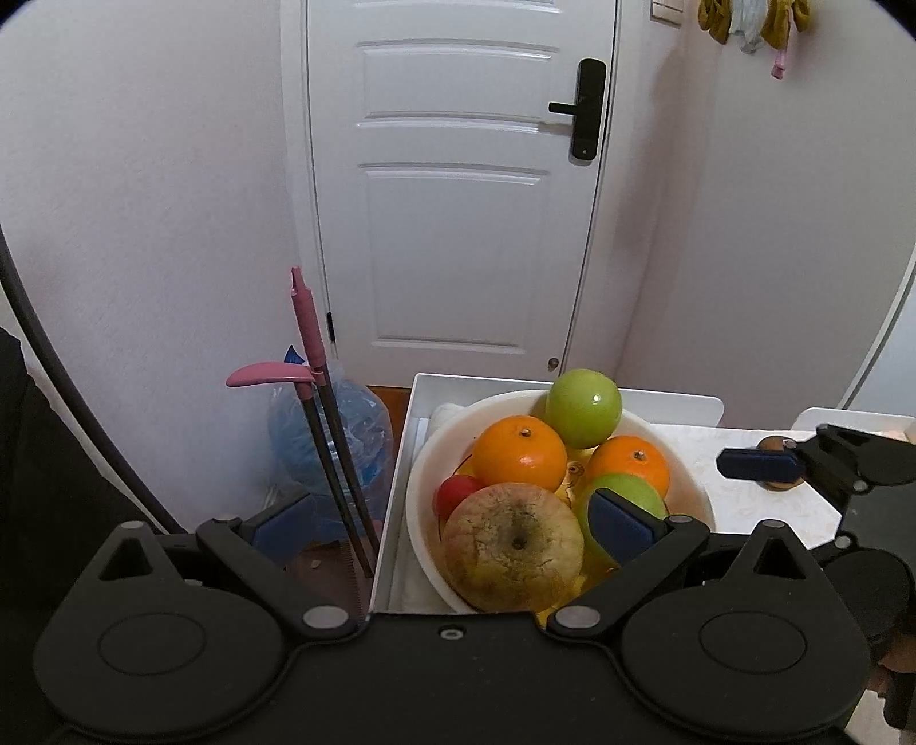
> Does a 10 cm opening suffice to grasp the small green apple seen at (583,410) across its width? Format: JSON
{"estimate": true}
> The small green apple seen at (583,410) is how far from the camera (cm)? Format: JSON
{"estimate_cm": 26.2}
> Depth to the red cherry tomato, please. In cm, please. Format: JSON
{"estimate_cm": 24.1}
